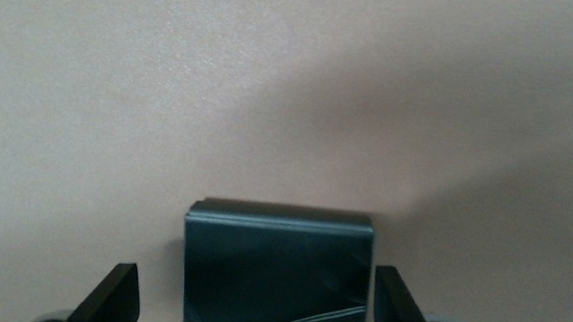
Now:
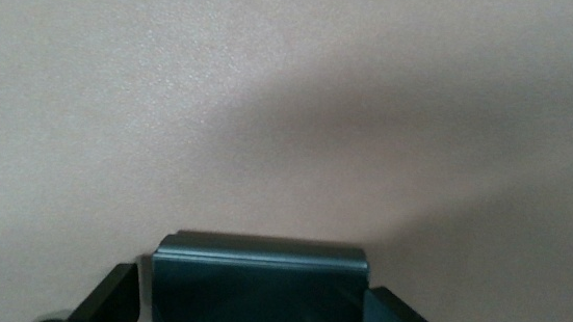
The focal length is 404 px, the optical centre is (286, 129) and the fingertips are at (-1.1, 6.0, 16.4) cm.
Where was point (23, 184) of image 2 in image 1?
[62, 161]
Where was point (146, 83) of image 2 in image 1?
[166, 69]
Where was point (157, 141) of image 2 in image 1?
[177, 120]
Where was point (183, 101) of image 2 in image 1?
[199, 84]
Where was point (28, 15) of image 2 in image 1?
[61, 11]
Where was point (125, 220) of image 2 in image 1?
[152, 192]
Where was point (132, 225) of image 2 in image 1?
[158, 196]
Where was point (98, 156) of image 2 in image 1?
[126, 135]
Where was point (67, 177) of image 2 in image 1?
[99, 154]
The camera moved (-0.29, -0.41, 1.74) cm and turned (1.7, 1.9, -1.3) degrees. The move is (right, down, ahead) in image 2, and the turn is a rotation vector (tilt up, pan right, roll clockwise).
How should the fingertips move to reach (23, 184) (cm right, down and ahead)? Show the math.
Same point in image 1: (62, 161)
Lens distortion: small
Without the rotation = (62, 161) rotated by (-1.7, -1.9, 1.3) degrees = (43, 168)
Disparity in x = 43 - 23 = 20 px
Pixels from centre = 43 - 286 = -243 px
Depth = (focal length × move right - pixels from centre × move ahead) / disparity = (404 × (-0.29) - (-243) × 1.74) / 20 = (-117.16 - (-422.82)) / 20 = 305.66 / 20 = 15.3 cm
Right of the camera = (x - centre x) × depth / focal length = (23 - 286) × 15.3 / 404 = -10.0 cm
Down from the camera = (y - centre y) × depth / focal length = (184 - 129) × 15.3 / 404 = 2.1 cm
Offset = (right, down, depth) - fingertips = (-10.0, 2.1, 15.3) - (-1.1, 6.0, 16.4) = (-8.9, -3.9, -1.1) cm
Between the fingers? no
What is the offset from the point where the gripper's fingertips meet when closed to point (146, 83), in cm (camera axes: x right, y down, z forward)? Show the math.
Same point in image 1: (166, 69)
Lens distortion: small
Without the rotation = (166, 69) rotated by (-1.7, -1.9, 1.3) degrees = (153, 78)
Disparity in x = 153 - 146 = 7 px, too small to triangulate
Depth by eye ≈ 14.5 cm
Right of the camera = (x - centre x) × depth / focal length = (146 - 286) × 14.5 / 404 = -5.0 cm
Down from the camera = (y - centre y) × depth / focal length = (83 - 129) × 14.5 / 404 = -1.7 cm
Offset = (right, down, depth) - fingertips = (-5.0, -1.7, 14.5) - (-1.1, 6.0, 16.4) = (-3.9, -7.7, -1.9) cm
Between the fingers? no
